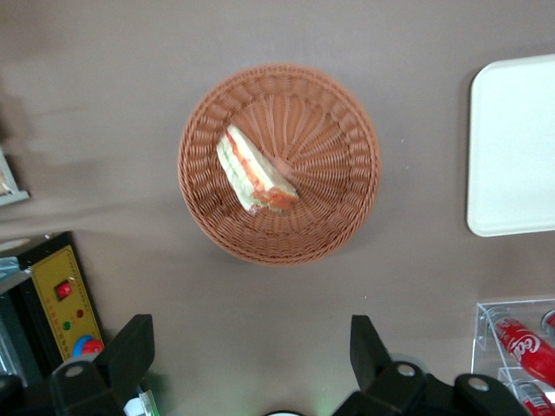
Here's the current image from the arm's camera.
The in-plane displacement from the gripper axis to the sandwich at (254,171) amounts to 1.9cm left and 5.9cm up.
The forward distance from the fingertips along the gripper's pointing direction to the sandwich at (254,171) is 28.8cm.
